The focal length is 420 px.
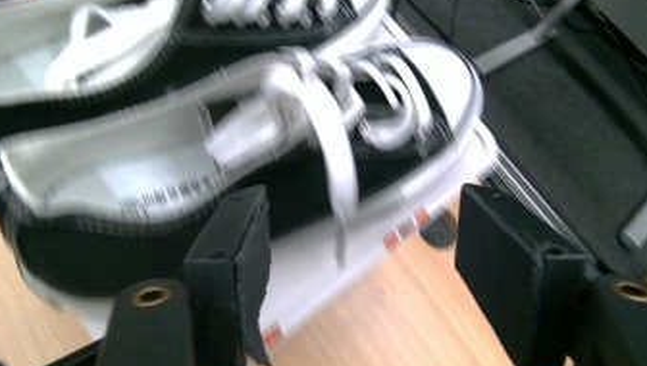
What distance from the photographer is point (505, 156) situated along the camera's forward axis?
1401 millimetres

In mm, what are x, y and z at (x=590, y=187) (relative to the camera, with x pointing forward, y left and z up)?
(1450, -937, -17)

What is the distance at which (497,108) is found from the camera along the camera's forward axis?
1.48 m

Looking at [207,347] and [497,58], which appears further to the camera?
[497,58]

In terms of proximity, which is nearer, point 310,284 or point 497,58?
point 310,284

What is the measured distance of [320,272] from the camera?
21.6 centimetres

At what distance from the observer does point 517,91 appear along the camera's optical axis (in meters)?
1.53

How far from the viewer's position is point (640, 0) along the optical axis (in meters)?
1.45

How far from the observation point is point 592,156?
4.943 feet

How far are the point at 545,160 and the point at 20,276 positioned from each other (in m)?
1.51

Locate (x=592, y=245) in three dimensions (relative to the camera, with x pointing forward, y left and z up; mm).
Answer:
(1358, -885, -206)

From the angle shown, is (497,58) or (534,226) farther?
(497,58)

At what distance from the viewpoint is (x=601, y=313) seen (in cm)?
6.1

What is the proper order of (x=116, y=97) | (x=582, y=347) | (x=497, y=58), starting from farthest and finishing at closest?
(x=497, y=58), (x=116, y=97), (x=582, y=347)

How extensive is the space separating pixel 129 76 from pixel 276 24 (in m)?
0.08

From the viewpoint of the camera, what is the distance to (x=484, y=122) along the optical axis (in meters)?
1.43

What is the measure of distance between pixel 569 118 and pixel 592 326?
5.732 ft

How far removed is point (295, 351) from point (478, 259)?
0.31m

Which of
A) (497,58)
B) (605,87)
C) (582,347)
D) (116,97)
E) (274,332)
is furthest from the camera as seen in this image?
(605,87)

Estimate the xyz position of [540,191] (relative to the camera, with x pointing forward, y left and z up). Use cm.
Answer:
(138.4, -72.4, -2.9)

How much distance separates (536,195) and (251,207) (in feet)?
4.81

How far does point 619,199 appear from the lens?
1.46 meters

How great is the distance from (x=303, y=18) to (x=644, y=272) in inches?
63.45
